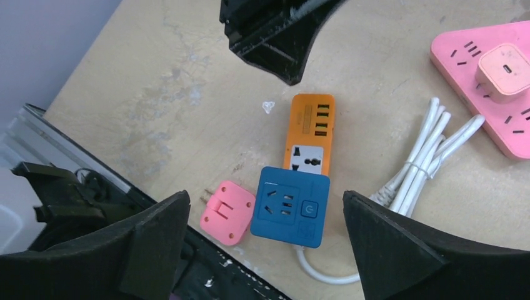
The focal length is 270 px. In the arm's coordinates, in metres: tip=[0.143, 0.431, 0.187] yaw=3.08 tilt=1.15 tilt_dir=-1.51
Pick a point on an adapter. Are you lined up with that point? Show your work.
Adapter: pixel (293, 192)
Going straight down, the gripper lands at: (292, 215)
Error right in the image ≈ 0.002 m
Error up in the image ≈ 0.019 m
Image right, in the arm's axes = (cos(yaw), sin(yaw)) = (cos(3.08), sin(3.08)) = (-0.998, 0.062)
Image up, in the arm's axes = (-sin(yaw), cos(yaw)) = (-0.062, -0.998)
Move = error right × image right + error up × image up = 0.002 × (-0.998, 0.062) + 0.019 × (-0.062, -0.998) = (-0.003, -0.019) m
Target = tip + move = (0.143, 0.431) + (-0.003, -0.019) = (0.140, 0.412) m
Length of the move = √((-0.003)² + (-0.019)²) = 0.019 m
Lined up (within 0.02 m)? 0.019 < 0.02, so yes
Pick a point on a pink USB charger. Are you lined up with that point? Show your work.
Pink USB charger: pixel (227, 215)
Going straight down, the gripper lands at: (292, 215)
Error right in the image ≈ -0.089 m
Error up in the image ≈ 0.010 m
Image right, in the arm's axes = (cos(yaw), sin(yaw)) = (cos(3.08), sin(3.08)) = (-0.998, 0.062)
Image up, in the arm's axes = (-sin(yaw), cos(yaw)) = (-0.062, -0.998)
Move = error right × image right + error up × image up = -0.089 × (-0.998, 0.062) + 0.010 × (-0.062, -0.998) = (0.088, -0.015) m
Target = tip + move = (0.143, 0.431) + (0.088, -0.015) = (0.231, 0.416) m
Length of the move = √(0.088² + (-0.015)²) = 0.089 m
Lined up (within 0.02 m)? 0.089 ≥ 0.02, so no
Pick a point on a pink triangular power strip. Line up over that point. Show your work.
Pink triangular power strip: pixel (459, 47)
Going straight down, the gripper lands at: (292, 215)
Error right in the image ≈ 0.170 m
Error up in the image ≈ 0.170 m
Image right, in the arm's axes = (cos(yaw), sin(yaw)) = (cos(3.08), sin(3.08)) = (-0.998, 0.062)
Image up, in the arm's axes = (-sin(yaw), cos(yaw)) = (-0.062, -0.998)
Move = error right × image right + error up × image up = 0.170 × (-0.998, 0.062) + 0.170 × (-0.062, -0.998) = (-0.180, -0.159) m
Target = tip + move = (0.143, 0.431) + (-0.180, -0.159) = (-0.037, 0.272) m
Length of the move = √((-0.180)² + (-0.159)²) = 0.240 m
Lined up to begin with (within 0.02 m)? 0.240 ≥ 0.02, so no
